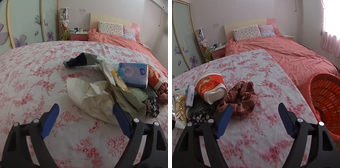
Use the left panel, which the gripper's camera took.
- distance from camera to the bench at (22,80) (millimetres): 185
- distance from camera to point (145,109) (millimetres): 91
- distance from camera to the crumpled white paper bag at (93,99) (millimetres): 120
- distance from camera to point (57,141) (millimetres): 99
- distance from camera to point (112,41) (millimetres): 1301
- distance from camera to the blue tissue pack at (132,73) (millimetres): 148
